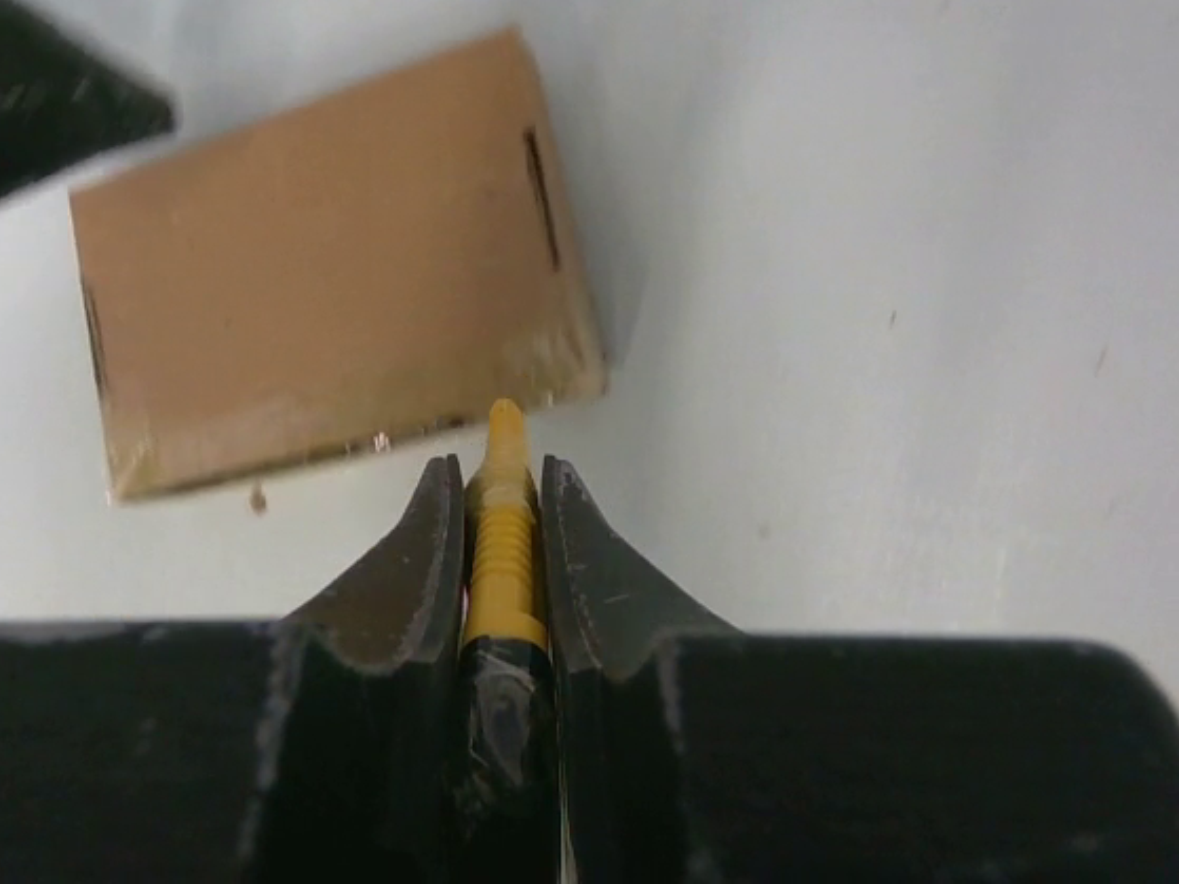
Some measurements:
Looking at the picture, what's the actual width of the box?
Roughly 136 mm.
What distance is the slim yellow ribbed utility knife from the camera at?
Roughly 110 mm.
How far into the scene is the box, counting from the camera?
Roughly 310 mm.
